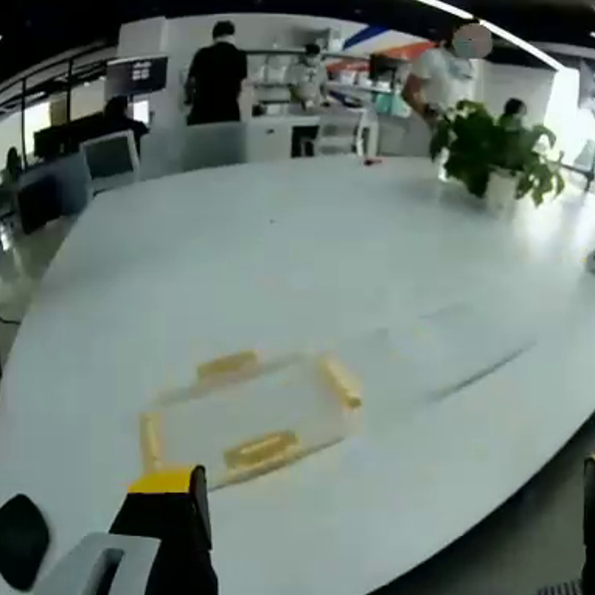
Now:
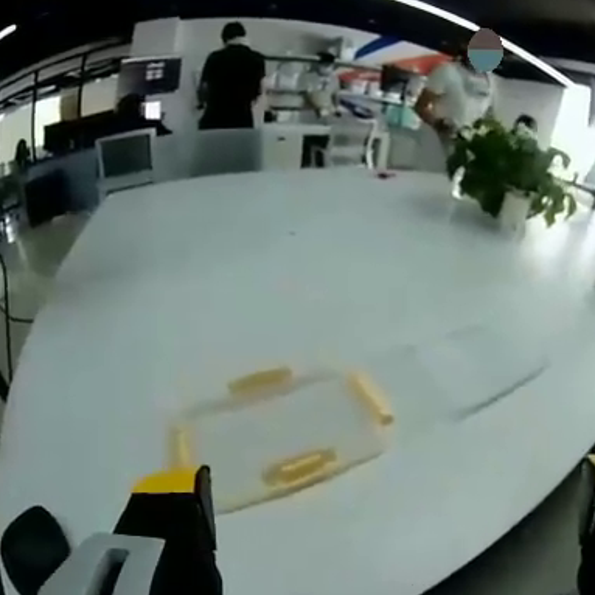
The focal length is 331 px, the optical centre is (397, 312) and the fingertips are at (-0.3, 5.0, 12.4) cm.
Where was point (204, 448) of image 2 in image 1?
[172, 434]
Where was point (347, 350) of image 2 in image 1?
[317, 334]
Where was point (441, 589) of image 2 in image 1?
[413, 576]
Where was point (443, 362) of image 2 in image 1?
[417, 344]
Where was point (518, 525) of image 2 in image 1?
[495, 511]
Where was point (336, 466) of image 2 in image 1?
[298, 450]
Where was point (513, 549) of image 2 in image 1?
[490, 536]
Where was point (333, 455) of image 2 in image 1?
[294, 438]
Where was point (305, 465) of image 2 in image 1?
[264, 447]
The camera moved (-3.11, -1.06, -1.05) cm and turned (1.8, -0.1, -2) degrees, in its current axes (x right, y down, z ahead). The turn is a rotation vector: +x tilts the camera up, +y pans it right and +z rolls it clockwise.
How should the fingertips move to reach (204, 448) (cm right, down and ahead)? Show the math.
Same point in image 1: (172, 434)
Lens distortion: too large to triangulate
Depth by eye ≈ 23.4 cm
Right of the camera ≈ -16.8 cm
Down from the camera ≈ 11.8 cm
From the fingertips = (right, down, depth) − fingertips = (-16.8, 11.8, 23.4) − (-0.3, 5.0, 12.4) = (-16.5, 6.8, 11.0) cm
Is that point where the fingertips would close? no
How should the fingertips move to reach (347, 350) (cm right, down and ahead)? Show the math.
Same point in image 1: (317, 334)
Lens distortion: small
With the camera's turn undone = (317, 334) rotated by (-1.8, 0.1, 2) degrees = (317, 342)
Disparity in x = 317 − 347 = -30 px
Pixels from centre = 317 − 397 = -80 px
Depth = (focal length × move right − pixels from centre × move ahead) / disparity = (331 × (-3.11) − (-80) × (-1.05)) / (-30) = (-1029.41 − 84) / (-30) = -1113.41 / (-30) = 37.1 cm
Right of the camera = (x − centre x) × depth / focal length = (347 − 397) × 37.1 / 331 = -5.6 cm
Down from the camera = (y − centre y) × depth / focal length = (350 − 312) × 37.1 / 331 = 4.3 cm
From the fingertips = (right, down, depth) − fingertips = (-5.6, 4.3, 37.1) − (-0.3, 5.0, 12.4) = (-5.3, -0.7, 24.7) cm
Is that point where the fingertips would close? no
